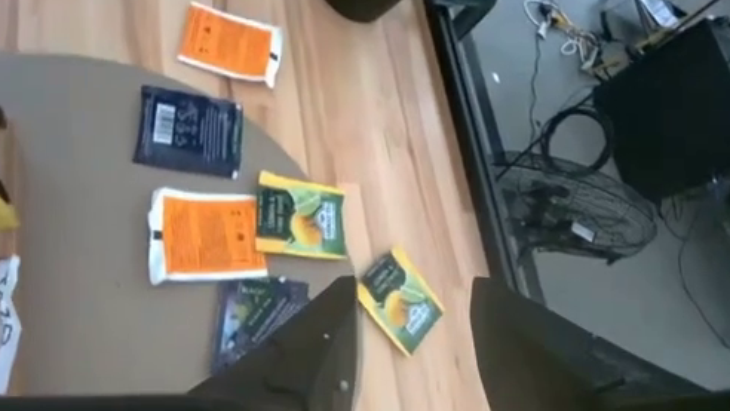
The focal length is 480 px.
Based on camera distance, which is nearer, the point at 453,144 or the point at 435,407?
the point at 435,407

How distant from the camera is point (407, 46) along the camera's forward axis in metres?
0.533

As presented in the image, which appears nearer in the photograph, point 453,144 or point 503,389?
point 503,389

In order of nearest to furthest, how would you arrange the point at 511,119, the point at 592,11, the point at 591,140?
the point at 511,119 < the point at 591,140 < the point at 592,11

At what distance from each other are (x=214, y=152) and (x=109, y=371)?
16.8cm

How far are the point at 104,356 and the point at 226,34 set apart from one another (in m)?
0.271

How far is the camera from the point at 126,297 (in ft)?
1.014

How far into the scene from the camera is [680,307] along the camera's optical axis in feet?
6.907

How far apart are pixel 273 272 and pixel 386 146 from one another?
6.88 inches

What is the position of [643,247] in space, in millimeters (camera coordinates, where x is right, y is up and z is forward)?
(759, -113, 1285)

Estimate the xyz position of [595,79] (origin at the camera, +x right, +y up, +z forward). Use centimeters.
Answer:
(118.7, 64.8, 244.5)

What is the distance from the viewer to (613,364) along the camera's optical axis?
0.065m

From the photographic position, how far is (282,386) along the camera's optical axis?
5.9 cm

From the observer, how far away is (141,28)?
1.257 ft

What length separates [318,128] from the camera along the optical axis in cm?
43.4

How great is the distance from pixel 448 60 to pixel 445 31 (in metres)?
0.037

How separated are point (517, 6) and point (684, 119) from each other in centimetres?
91.8

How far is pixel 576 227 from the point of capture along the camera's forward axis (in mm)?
1228

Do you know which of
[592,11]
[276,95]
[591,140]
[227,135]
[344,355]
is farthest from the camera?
[592,11]

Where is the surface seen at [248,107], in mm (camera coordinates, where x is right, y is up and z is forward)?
(-97, 82, 406)

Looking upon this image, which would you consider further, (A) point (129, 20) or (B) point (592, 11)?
(B) point (592, 11)

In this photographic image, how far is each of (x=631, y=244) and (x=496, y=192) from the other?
0.984m

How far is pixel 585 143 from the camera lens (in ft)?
7.066
